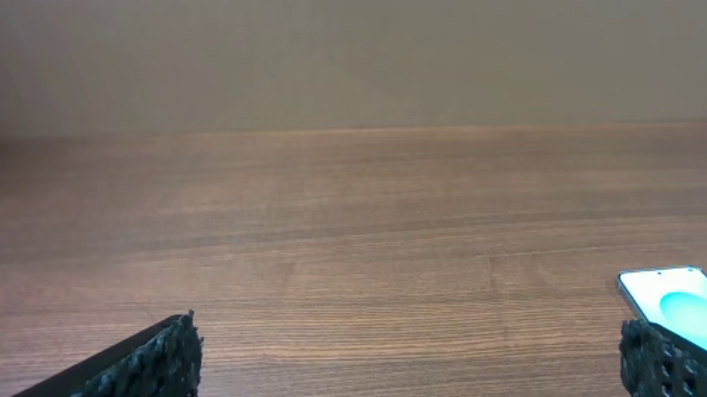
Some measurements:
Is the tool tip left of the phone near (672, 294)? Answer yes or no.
yes
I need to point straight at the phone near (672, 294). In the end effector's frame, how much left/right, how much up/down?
0.189 m to the right; 0.151 m down
